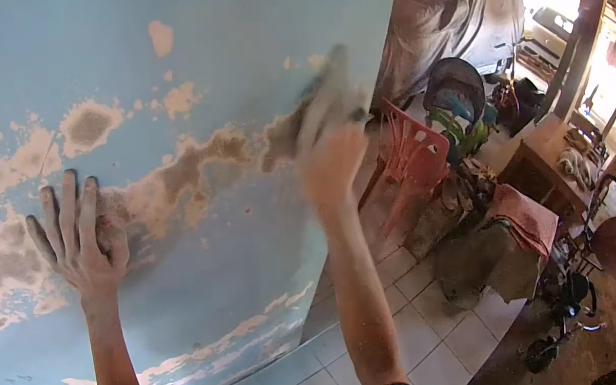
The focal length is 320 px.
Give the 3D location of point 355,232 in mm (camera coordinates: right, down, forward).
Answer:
(53, 44, 350)

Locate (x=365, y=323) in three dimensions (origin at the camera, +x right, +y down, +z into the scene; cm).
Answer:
(7.1, 15.5, 34.8)

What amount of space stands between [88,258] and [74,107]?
0.149 meters

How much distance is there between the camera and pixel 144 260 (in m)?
0.351

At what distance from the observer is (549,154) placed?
1.812 meters

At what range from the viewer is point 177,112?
26.4 cm

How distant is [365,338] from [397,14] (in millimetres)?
2407

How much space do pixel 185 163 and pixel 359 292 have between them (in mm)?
239

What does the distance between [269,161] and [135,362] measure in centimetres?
52.9

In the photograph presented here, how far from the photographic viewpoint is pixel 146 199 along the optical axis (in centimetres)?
30.3

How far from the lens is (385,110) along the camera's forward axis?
149.1 centimetres

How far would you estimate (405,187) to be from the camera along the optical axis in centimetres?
177.2

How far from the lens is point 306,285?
0.828 metres

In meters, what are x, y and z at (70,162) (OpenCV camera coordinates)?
(-0.205, -0.026, 0.217)

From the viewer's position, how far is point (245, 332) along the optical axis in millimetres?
786

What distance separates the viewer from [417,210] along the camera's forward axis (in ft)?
5.686
